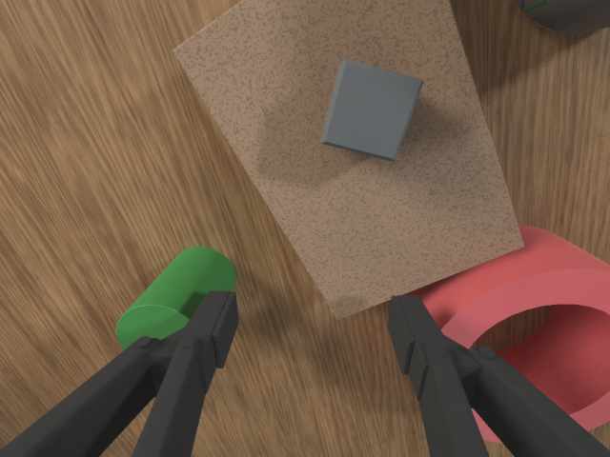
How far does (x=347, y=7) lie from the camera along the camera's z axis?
0.343 feet

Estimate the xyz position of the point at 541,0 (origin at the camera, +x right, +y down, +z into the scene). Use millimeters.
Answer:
(90, -86, 114)

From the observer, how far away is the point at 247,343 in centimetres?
20.9

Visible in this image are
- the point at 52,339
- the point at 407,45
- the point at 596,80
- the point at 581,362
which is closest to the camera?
the point at 407,45

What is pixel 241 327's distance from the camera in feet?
0.671

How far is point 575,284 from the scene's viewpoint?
12.6 cm

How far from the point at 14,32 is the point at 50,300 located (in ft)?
0.516

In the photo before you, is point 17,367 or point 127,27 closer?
point 127,27

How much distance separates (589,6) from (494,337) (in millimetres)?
177

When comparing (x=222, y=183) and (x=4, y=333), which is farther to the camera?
(x=4, y=333)

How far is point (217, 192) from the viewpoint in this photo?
6.61 inches

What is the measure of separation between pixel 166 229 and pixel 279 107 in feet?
0.346

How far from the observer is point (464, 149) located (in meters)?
0.121

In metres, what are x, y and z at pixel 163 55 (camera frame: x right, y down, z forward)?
(-0.067, -0.082, 0.143)

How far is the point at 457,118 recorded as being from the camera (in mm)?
117

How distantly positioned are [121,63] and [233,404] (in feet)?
0.774

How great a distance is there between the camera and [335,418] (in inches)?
9.26
